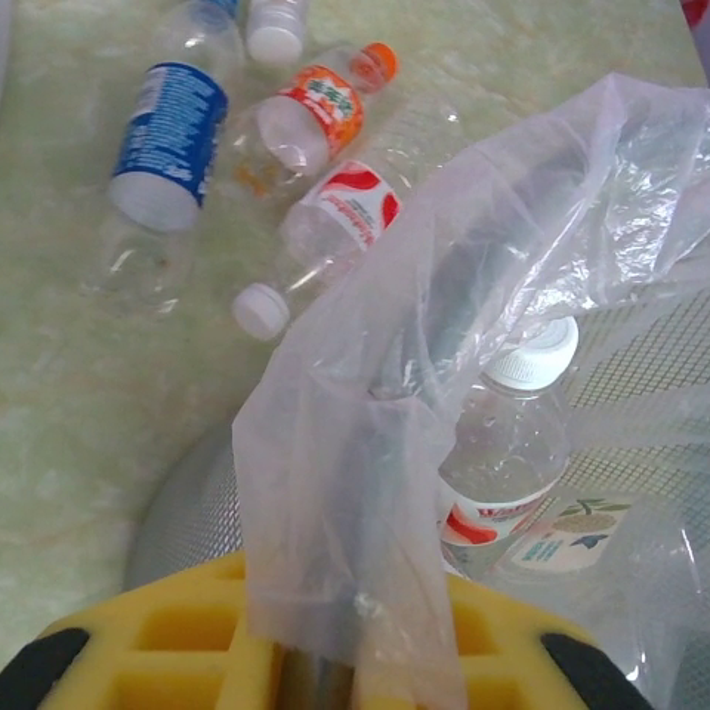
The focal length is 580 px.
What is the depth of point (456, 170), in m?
0.103
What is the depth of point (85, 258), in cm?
34.2
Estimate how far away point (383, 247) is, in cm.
9.2
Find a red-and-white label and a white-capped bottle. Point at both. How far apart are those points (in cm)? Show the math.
Red-and-white label: pixel (355, 195), depth ≈ 35.4 cm
White-capped bottle: pixel (277, 33), depth ≈ 39.0 cm
Gap across the image ≈ 13.0 cm
Depth gap = 39.0 - 35.4 = 3.6 cm
Straight-line distance = √(gap across the image² + depth gap²) = √(13.0² + 3.6²) = 13.5 cm
